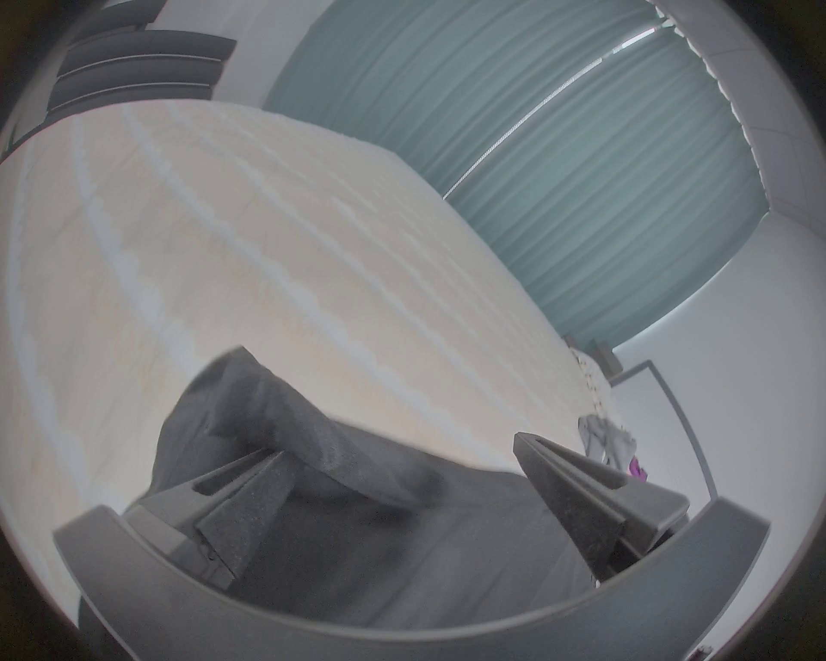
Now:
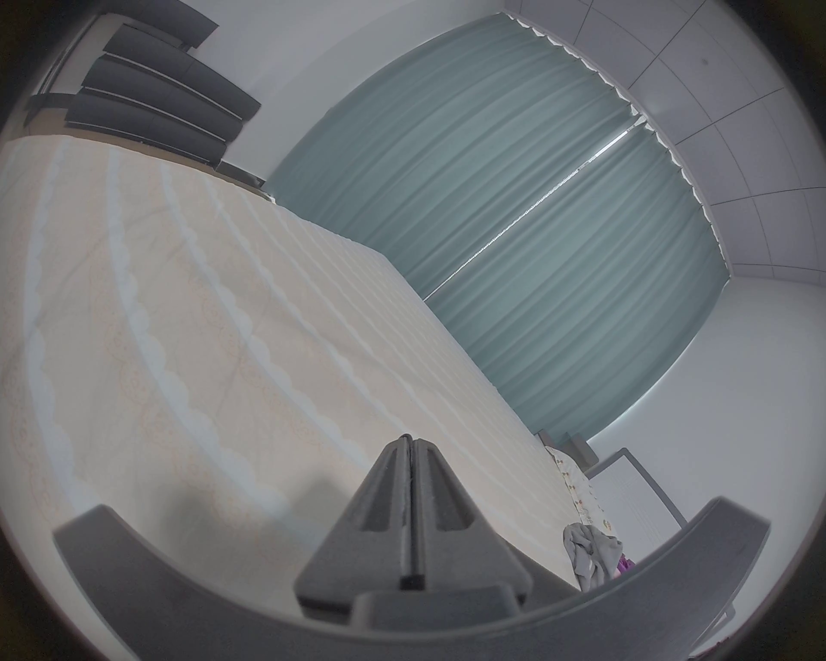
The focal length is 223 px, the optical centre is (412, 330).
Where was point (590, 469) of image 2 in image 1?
[614, 377]
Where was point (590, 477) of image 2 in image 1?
[613, 384]
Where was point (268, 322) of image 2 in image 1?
[276, 178]
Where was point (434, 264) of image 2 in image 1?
[450, 159]
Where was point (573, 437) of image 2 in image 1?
[599, 344]
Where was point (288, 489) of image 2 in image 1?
[288, 268]
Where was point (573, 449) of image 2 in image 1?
[598, 355]
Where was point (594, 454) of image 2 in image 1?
[619, 363]
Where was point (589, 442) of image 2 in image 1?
[615, 350]
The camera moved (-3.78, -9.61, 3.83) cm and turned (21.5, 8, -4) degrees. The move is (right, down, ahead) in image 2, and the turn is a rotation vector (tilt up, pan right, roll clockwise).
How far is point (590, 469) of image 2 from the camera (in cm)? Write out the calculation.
Match in image 1: (614, 377)
Lens distortion: too large to triangulate
Estimated depth ≈ 117.0 cm
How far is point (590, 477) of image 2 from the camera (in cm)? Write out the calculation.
Match in image 1: (613, 384)
Lens distortion: too large to triangulate
Estimated depth ≈ 111.4 cm
